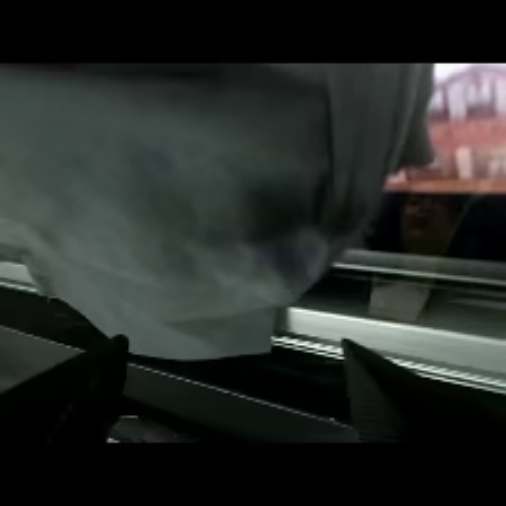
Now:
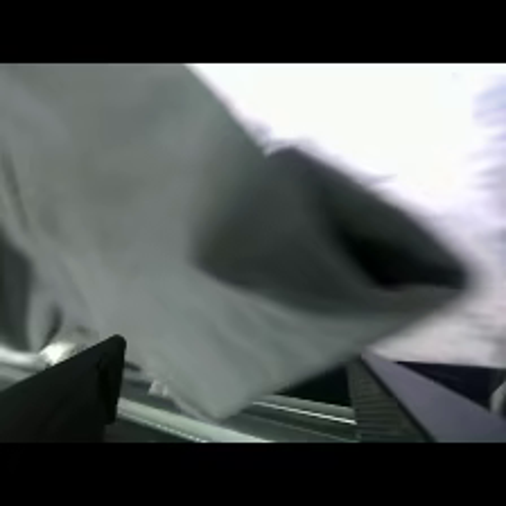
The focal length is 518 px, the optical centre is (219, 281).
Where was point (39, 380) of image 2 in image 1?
on the gripper
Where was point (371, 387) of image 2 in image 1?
on the gripper
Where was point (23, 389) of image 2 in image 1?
on the gripper
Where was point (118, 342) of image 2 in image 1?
on the gripper
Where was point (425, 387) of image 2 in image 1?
on the gripper
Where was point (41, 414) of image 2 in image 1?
on the gripper
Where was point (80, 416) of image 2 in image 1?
on the gripper
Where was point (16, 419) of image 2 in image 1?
on the gripper
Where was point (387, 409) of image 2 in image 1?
on the gripper
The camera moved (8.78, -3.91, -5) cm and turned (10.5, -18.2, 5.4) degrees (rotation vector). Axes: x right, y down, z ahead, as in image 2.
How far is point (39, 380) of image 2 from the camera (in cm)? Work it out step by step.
Match in image 1: it moves with the camera, so can't triangulate
Estimated depth ~ 12.6 cm
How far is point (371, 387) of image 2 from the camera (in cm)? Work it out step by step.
Match in image 1: it moves with the camera, so can't triangulate
Estimated depth ~ 14.3 cm
